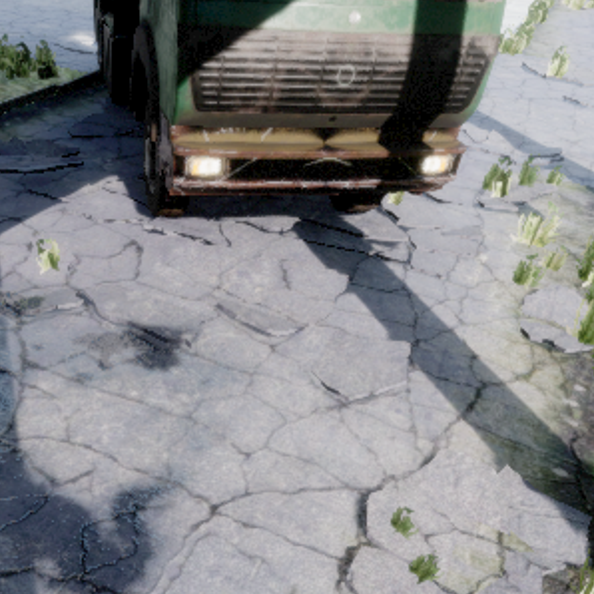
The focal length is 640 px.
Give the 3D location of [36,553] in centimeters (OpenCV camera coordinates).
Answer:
(-158, 155, 348)

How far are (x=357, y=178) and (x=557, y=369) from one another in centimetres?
255

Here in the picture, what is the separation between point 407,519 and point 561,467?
1635 millimetres

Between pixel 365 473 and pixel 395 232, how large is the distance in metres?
4.04

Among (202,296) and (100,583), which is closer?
(100,583)

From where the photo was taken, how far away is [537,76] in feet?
55.0

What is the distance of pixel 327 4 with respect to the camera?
5.87 meters

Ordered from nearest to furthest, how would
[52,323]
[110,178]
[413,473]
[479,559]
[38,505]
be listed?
[38,505]
[479,559]
[413,473]
[52,323]
[110,178]

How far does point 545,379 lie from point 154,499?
376 cm

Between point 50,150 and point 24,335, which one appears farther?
point 50,150

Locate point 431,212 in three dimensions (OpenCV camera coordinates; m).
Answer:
(1.64, -0.99, 9.02)

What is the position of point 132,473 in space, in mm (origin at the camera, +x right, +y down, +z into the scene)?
(-1146, 1224, 4199)

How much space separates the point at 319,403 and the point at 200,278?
2134 millimetres

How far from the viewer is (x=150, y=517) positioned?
3.90 metres

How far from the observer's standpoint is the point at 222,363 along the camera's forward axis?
18.0ft

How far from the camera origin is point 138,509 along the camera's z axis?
3.94m

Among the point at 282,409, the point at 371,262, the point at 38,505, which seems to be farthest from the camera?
the point at 371,262

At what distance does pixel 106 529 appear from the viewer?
12.3 ft

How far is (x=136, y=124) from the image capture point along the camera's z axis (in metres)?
10.5

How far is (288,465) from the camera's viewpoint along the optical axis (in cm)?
456

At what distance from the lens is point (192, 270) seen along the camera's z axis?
6.77 metres

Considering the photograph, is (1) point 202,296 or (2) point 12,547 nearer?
(2) point 12,547

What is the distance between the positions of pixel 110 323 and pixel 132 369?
72 centimetres
